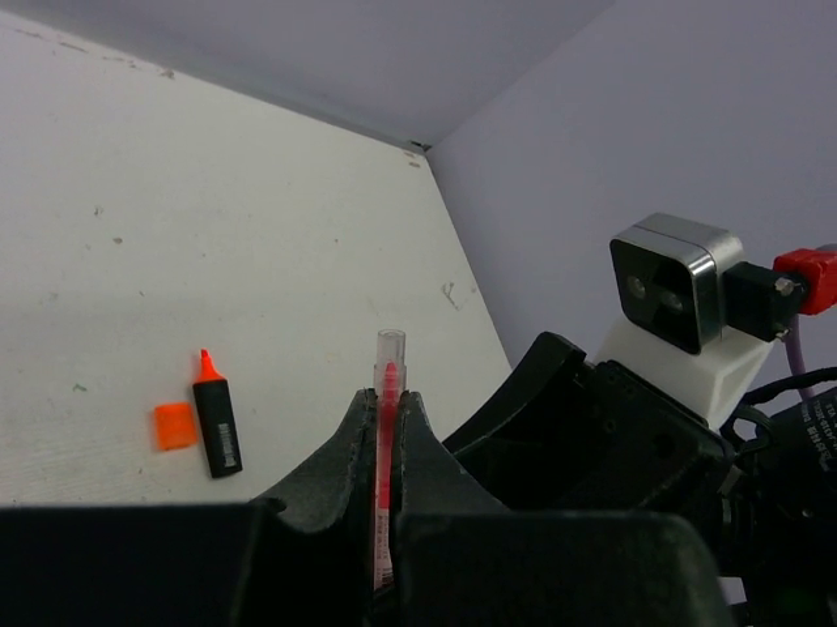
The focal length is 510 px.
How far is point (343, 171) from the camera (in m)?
0.670
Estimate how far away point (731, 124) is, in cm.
65.7
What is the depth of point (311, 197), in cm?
60.1
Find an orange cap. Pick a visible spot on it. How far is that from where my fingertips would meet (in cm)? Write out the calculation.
Where the fingertips would meet: pixel (398, 401), depth ≈ 14.8 cm
Orange cap: pixel (173, 418), depth ≈ 36.5 cm
Forward = object depth - fingertip depth = 36.5 - 14.8 = 21.7 cm
Right of the fingertips ≈ -17.5 cm
Down from the fingertips ≈ 4.9 cm
Total distance = √(forward² + right² + down²) = √(21.7² + (-17.5)² + 4.9²) = 28.3 cm
